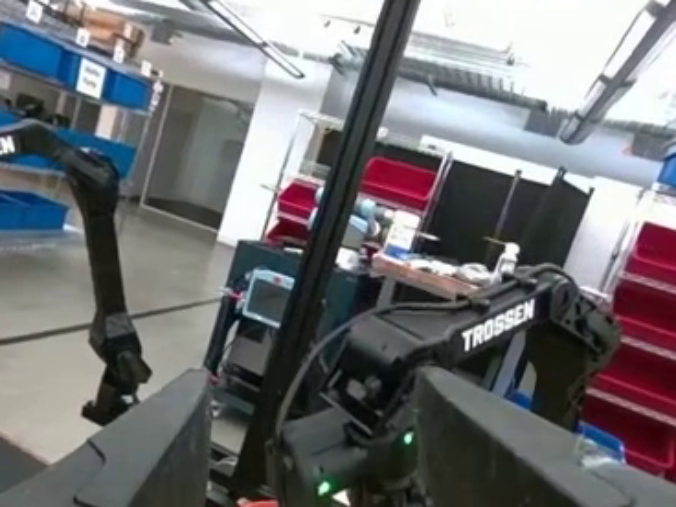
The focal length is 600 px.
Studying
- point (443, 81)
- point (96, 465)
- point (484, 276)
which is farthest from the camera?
point (443, 81)

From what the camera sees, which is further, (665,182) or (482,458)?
(665,182)

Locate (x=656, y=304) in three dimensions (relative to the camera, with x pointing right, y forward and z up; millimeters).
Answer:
(1712, 3485, -283)

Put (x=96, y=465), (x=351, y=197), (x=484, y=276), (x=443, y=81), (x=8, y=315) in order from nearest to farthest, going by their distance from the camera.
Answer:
1. (x=96, y=465)
2. (x=351, y=197)
3. (x=484, y=276)
4. (x=8, y=315)
5. (x=443, y=81)

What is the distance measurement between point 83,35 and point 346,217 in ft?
10.966

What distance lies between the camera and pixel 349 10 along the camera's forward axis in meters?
4.907

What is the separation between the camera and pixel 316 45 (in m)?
5.665

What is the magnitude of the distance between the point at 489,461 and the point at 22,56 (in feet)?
12.425

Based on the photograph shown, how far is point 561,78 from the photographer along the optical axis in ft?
16.687

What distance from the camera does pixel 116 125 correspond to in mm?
4656

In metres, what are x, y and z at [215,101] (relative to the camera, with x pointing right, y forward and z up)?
(-1.188, 5.684, 1.455)

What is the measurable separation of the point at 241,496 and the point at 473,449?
2.576 feet

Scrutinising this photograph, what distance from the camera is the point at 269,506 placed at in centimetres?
73.0

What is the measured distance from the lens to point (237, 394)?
287.3 centimetres

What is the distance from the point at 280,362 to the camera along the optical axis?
776mm

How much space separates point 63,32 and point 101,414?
3.265m

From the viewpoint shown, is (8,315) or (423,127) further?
(423,127)

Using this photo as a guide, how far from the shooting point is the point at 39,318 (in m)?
3.285

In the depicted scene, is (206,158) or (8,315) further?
(206,158)

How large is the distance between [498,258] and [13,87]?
9.898ft

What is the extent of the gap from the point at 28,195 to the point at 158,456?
4599 mm

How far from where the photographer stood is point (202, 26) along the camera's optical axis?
5542 millimetres

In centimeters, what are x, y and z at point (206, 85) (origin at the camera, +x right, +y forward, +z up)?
(-127.0, 565.4, 160.8)
